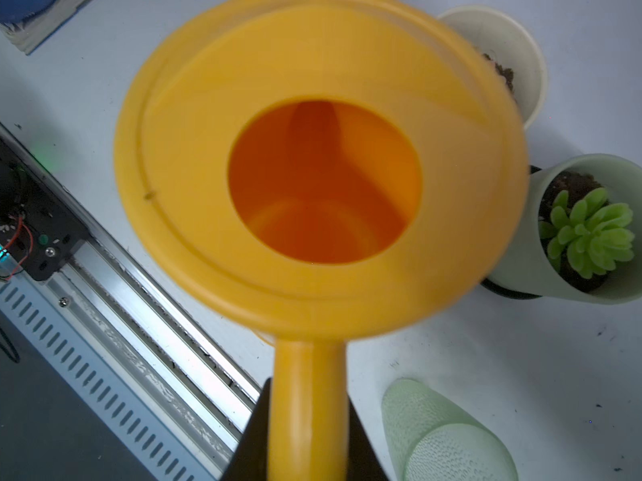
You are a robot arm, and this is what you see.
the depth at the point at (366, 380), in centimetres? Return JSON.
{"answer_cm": 28.5}

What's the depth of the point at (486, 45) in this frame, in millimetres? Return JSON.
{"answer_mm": 233}

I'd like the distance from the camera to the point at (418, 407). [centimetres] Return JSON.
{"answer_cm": 22.4}

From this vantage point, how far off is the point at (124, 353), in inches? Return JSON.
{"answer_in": 10.5}

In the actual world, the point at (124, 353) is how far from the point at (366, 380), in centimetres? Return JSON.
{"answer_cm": 25.3}

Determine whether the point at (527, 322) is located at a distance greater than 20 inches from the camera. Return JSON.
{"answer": false}

